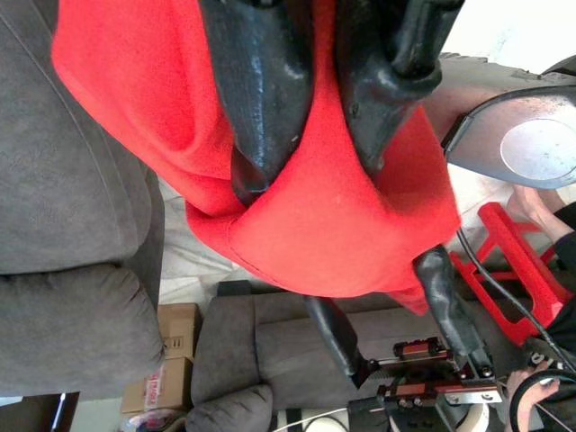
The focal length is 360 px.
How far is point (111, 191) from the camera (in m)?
0.59
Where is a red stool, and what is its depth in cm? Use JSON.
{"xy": [549, 294], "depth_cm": 113.2}
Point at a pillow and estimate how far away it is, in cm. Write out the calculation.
Location: (245, 409)
Edge pixels: (193, 408), (272, 408)
Size in pixels = 272 - 193 = 79 px
Actual size ≈ 24.6 cm
Depth = focal length * actual size / size in pixels = 360 * 24.6 / 79 = 112.1 cm
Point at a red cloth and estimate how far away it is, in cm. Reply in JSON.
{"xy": [325, 233], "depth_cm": 7.4}
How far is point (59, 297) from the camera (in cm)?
61.5
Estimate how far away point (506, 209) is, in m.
1.32
